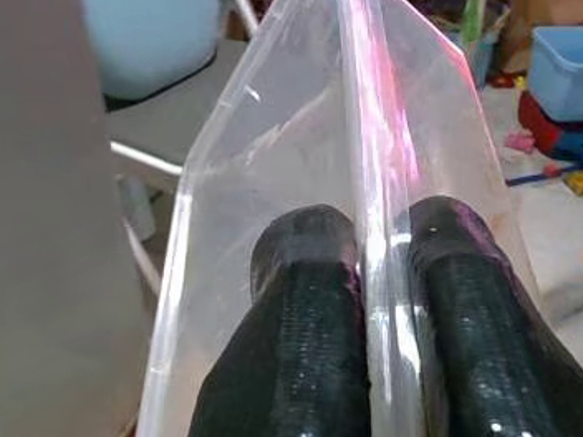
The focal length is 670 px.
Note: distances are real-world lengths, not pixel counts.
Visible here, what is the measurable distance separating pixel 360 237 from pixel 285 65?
94mm

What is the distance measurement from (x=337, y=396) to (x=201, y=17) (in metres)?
1.033

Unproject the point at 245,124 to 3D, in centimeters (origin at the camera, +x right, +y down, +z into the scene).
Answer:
(-1.3, -2.6, 18.6)

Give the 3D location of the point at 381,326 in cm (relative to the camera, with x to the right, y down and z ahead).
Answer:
(1.0, 1.2, 7.3)

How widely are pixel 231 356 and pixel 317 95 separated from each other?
103 mm

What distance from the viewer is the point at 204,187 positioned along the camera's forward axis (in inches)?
7.64

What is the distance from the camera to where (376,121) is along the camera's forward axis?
0.334 feet

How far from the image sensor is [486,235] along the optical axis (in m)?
0.087

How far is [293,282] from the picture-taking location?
73 millimetres

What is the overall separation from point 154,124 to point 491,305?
90.0cm

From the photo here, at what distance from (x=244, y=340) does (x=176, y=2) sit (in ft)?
3.257

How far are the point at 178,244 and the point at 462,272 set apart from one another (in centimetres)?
12.5

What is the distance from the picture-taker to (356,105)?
0.106m

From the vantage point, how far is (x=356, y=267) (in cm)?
8.1

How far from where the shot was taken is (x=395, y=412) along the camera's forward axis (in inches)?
2.69

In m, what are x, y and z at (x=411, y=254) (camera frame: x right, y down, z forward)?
(0.015, 0.004, 0.084)

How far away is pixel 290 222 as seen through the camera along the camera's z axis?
3.65 inches

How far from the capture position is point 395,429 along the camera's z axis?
6.8 centimetres
